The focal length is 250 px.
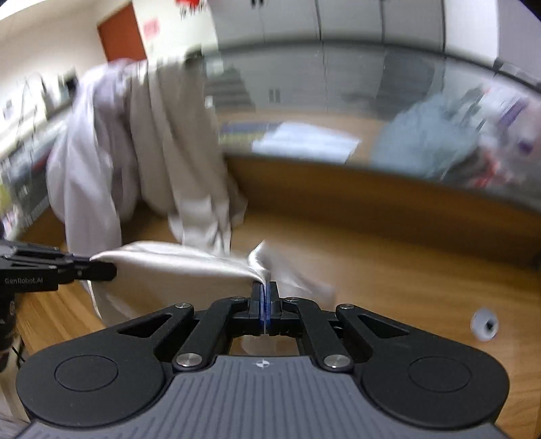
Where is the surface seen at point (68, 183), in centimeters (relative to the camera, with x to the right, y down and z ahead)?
(-35.6, -7.6, 35.4)

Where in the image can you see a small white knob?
(484, 324)

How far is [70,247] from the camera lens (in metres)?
0.405

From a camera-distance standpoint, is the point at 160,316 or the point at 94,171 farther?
the point at 94,171

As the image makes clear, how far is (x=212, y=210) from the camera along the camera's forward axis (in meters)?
0.477

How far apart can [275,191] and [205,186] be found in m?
0.135

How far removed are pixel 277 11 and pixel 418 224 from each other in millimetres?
1744

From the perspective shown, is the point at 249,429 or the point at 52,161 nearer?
the point at 249,429

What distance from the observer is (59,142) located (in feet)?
1.155

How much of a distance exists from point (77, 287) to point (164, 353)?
55.3cm

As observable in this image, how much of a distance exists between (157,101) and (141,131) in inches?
3.15

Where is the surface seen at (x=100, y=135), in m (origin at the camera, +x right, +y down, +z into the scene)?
(-0.314, -0.173, 0.391)

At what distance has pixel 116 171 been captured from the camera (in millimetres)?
480

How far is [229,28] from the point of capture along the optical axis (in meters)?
1.502

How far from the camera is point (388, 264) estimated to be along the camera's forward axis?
366 millimetres

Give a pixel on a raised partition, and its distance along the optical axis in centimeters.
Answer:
(389, 189), 36.9 centimeters

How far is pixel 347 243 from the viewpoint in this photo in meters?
0.413

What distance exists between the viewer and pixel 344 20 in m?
1.158

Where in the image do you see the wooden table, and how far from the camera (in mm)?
(406, 270), 350 mm

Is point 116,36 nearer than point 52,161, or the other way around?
point 52,161
